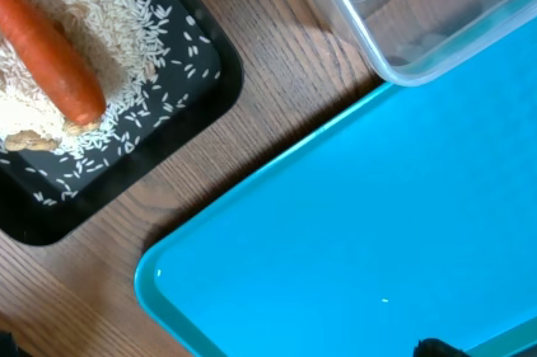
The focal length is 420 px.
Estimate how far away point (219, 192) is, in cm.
31.0
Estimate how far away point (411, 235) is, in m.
0.333
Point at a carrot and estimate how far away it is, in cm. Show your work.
Location: (60, 71)
Edge pixels: (21, 57), (55, 29)
Size in pixels = √((55 - 21)² + (57 - 29)²) = 44 px
Real size ≈ 2.5 cm
Depth = focal length × real size / size in pixels = 420 × 2.5 / 44 = 23.9 cm
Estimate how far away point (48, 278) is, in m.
0.338
